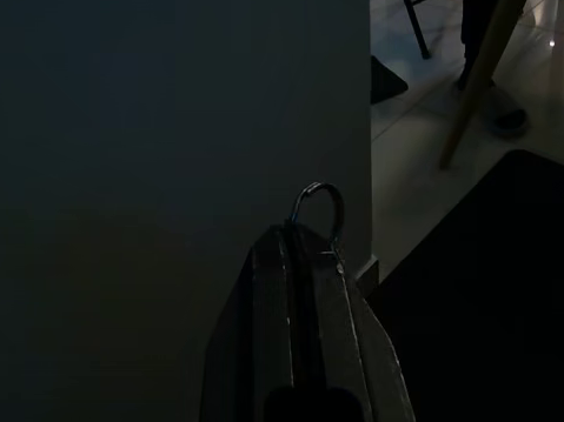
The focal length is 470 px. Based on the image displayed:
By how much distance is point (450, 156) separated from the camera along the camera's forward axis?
1.16m

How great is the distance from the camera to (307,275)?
0.09 m

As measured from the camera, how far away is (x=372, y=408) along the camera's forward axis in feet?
0.22

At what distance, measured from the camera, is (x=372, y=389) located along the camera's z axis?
2.73 inches

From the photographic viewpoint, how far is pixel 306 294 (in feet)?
0.27

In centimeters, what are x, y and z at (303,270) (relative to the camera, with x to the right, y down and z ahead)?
(0.4, 1.1, 8.8)

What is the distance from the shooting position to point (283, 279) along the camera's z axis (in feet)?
0.28

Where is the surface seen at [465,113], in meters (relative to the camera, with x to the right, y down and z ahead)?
(0.409, -0.218, 1.074)

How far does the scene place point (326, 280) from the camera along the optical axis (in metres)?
0.09

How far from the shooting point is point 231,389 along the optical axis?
0.07m

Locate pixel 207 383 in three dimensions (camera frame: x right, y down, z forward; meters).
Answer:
(-0.012, 0.027, 0.075)

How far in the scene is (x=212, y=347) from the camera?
0.08 meters

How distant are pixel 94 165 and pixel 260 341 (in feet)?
1.18

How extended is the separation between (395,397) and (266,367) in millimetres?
18
